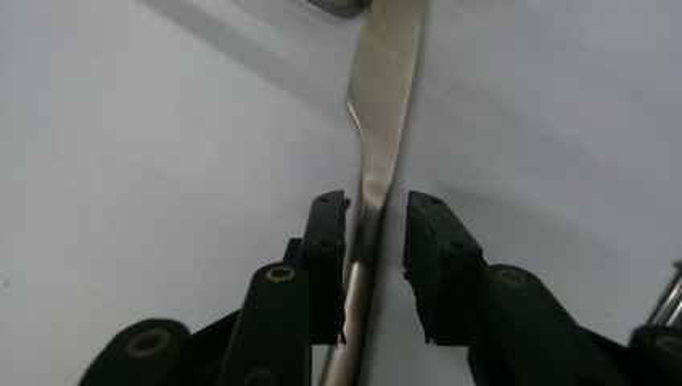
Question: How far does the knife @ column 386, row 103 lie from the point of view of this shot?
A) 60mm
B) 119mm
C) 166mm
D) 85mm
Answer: B)

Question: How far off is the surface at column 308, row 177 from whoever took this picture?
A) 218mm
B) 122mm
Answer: B)

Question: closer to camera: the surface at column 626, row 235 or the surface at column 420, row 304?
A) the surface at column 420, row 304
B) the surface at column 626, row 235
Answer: A)

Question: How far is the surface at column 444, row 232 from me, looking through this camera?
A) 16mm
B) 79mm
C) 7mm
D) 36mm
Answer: B)

